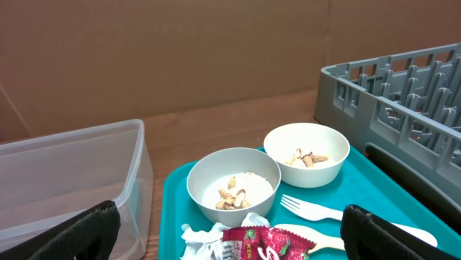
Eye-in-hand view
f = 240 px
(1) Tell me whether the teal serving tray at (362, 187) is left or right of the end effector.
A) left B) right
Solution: B
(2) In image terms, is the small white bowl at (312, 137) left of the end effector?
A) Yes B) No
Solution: B
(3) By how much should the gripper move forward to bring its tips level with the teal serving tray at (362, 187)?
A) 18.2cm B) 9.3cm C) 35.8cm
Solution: A
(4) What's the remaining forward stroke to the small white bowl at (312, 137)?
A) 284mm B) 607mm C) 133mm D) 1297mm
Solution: A
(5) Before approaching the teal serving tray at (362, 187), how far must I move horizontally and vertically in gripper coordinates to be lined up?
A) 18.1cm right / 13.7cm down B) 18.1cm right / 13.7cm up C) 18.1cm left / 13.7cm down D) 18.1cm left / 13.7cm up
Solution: A
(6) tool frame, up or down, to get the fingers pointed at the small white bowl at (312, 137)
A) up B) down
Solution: B
